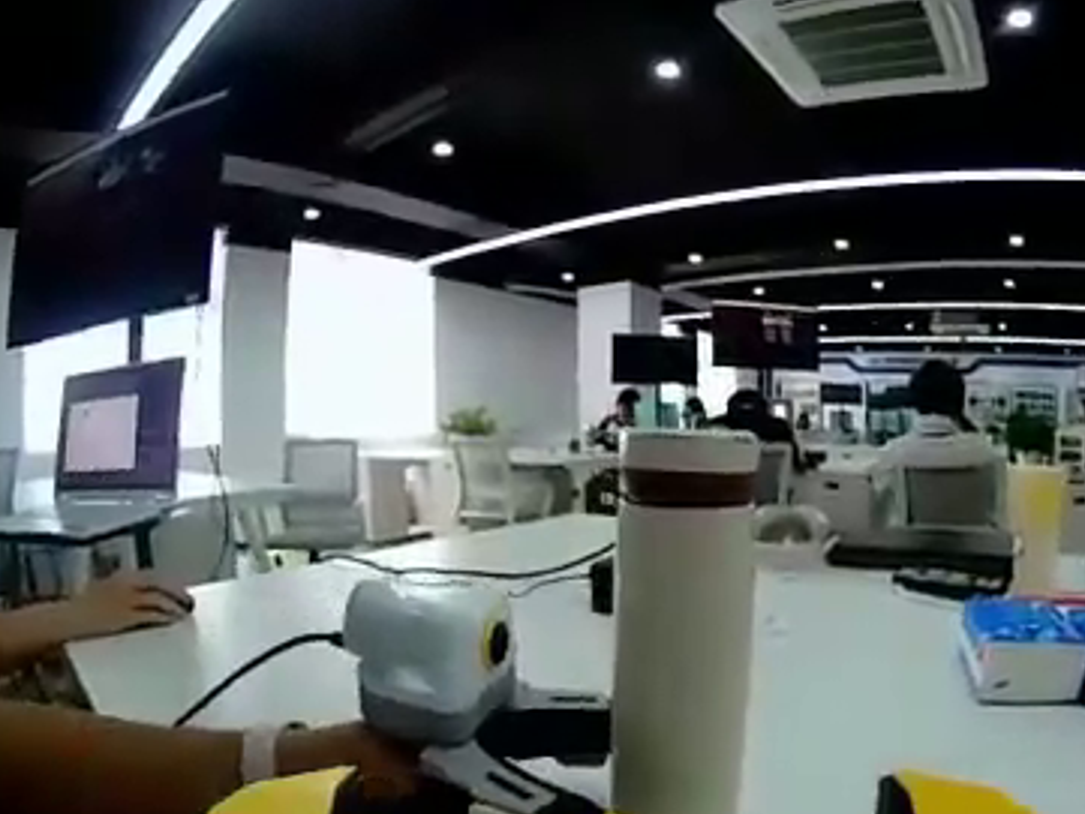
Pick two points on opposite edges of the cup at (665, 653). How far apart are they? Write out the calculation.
Physical size ≈ 6.1 cm
Opposite edges: (615, 652), (753, 655)
Size in the image = √((753 - 615)² + (655 - 652)²) = 138 px
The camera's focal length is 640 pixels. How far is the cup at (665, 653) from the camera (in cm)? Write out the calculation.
Distance from the camera = focal length · physical size / size in the image = 640 · 6.1 / 138 = 28.3 cm
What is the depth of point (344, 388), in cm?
512.0
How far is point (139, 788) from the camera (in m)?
0.248
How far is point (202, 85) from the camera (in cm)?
249.2
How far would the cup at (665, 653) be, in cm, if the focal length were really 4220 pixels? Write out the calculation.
Distance from the camera = focal length · physical size / size in the image = 4220 · 6.1 / 138 = 186.5 cm
